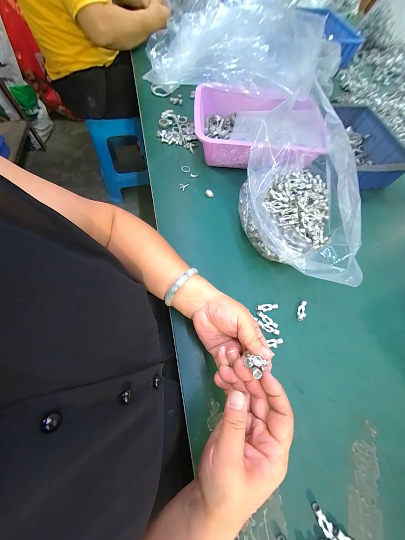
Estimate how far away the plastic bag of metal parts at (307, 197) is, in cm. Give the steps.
Opposite edges: (316, 85), (321, 279)
True span ≈ 36.5 cm
Span in the image = sqrt((321 - 316)^2 + (279 - 85)^2) = 194 px
Focal length ≈ 190 px
Depth = focal length * true span / span in the image = 190 * 36.5 / 194 = 35.7 cm
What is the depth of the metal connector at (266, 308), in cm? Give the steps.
Opposite edges: (255, 309), (278, 306)
True span ≈ 4.0 cm
Span in the image = sqrt((278 - 255)^2 + (309 - 306)^2) = 23 px
Depth = focal length * true span / span in the image = 190 * 4.0 / 23 = 33.0 cm
